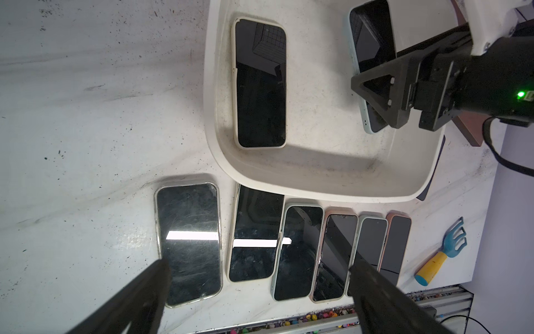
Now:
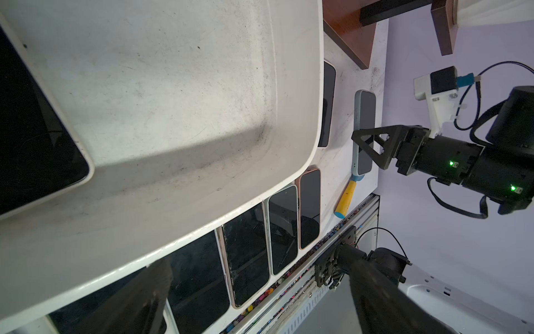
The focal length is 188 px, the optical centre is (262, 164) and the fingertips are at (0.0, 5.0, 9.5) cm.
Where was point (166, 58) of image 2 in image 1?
[334, 95]
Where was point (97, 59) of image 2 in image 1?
[306, 88]
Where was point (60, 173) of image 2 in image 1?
[273, 138]
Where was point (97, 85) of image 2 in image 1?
[300, 101]
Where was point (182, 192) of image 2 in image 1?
[317, 178]
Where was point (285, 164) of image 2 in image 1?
[392, 188]
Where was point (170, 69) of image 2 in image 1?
[333, 102]
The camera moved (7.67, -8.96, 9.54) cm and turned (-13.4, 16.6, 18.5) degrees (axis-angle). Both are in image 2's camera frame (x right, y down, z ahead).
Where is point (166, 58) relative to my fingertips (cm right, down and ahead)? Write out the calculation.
Match in image 1: (334, 95)
Lens distortion: small
With the camera's turn undone = (334, 95) rotated by (13.4, -16.6, -18.5) degrees = (248, 32)
Shift in x = 248 - 166 = 82 px
Pixels from centre = 248 - 262 = -14 px
Depth = (focal length * move right - pixels from centre * move ahead) / shift = (188 * 7.67 - (-14) * 9.54) / 82 = (1441.96 - (-133.56)) / 82 = 1575.52 / 82 = 19.2 cm
Right of the camera: about -9.9 cm
Down from the camera: about -10.2 cm
Offset = (right, down, depth) - fingertips = (-9.9, -10.2, 19.2) - (0.0, 5.0, 9.5) = (-9.9, -15.2, 9.7) cm
If I closed now, would that point be between the fingertips? no
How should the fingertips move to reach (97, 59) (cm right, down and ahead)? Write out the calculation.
Match in image 1: (306, 88)
Lens distortion: small
With the camera's turn undone = (306, 88) rotated by (13.4, -16.6, -18.5) degrees = (216, 29)
Shift in x = 216 - 97 = 119 px
Pixels from centre = 216 - 262 = -46 px
Depth = (focal length * move right - pixels from centre * move ahead) / shift = (188 * 7.67 - (-46) * 9.54) / 119 = (1441.96 - (-438.84)) / 119 = 1880.8 / 119 = 15.8 cm
Right of the camera: about -13.9 cm
Down from the camera: about -8.3 cm
Offset = (right, down, depth) - fingertips = (-13.9, -8.3, 15.8) - (0.0, 5.0, 9.5) = (-13.9, -13.3, 6.3) cm
If I closed now, would that point be between the fingertips? no
